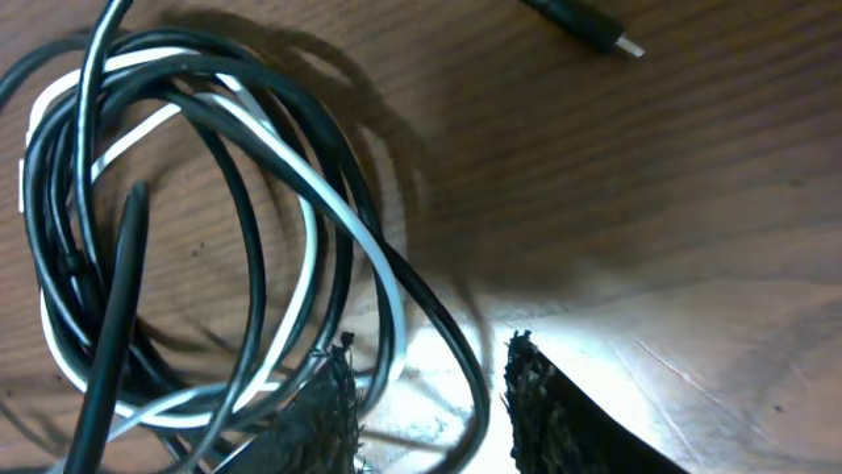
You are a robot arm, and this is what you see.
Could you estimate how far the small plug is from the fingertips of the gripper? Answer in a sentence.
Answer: The gap between the jaw tips and the small plug is about 0.097 meters.
